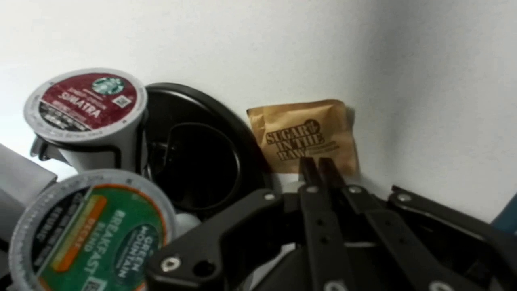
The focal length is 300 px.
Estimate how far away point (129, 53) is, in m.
0.21
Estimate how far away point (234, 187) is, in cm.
15.7
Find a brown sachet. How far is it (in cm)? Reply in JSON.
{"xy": [300, 129], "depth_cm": 17.7}
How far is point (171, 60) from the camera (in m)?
0.20
